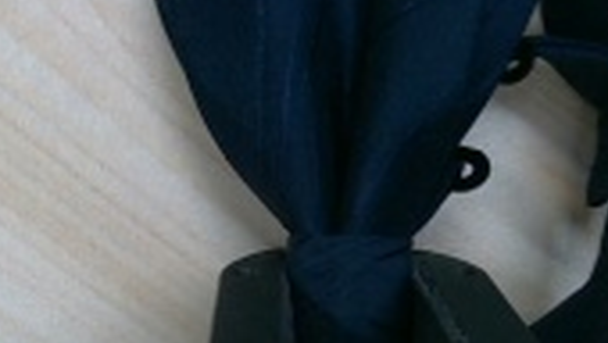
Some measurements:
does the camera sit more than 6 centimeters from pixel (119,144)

Yes.

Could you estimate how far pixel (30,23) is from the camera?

~11.4 centimeters.

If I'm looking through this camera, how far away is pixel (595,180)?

~12.0 centimeters.

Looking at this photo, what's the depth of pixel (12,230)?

~11.0 centimeters.

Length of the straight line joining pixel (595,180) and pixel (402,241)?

~4.3 centimeters.

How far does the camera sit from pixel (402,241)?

~9.3 centimeters.

